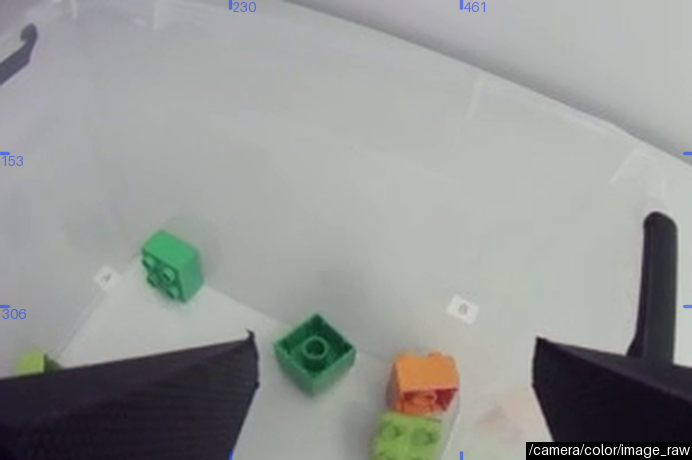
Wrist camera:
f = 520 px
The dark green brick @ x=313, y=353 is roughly 3.6 centimeters across.
